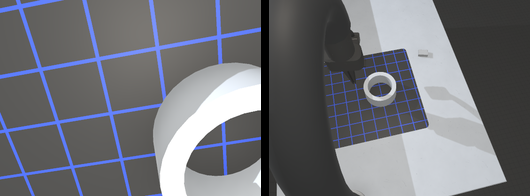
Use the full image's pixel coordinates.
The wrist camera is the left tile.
Please tell me the depth of the spot at pixel [147, 94] as seen from the camera. (in m)
About 0.160 m from the camera.
Checking: how far is the spot at pixel [217, 56] from my camera right now, in m?
0.151 m or so.
How far is the spot at pixel [147, 94] from the spot at pixel [35, 16], in m?
That's roughly 0.085 m.
